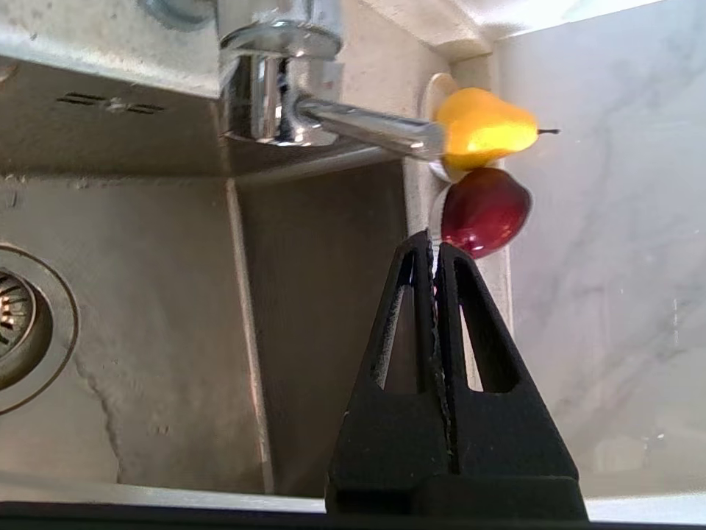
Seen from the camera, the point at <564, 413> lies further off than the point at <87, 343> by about 11.3 cm.
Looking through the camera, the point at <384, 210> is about 46.9 cm away.
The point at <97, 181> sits 42.8 cm from the camera.
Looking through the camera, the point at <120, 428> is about 43.9 cm away.
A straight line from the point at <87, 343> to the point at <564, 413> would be 48.6 cm long.
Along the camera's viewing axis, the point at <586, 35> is 47.4 cm out.
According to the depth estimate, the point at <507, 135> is 46.8 cm from the camera.
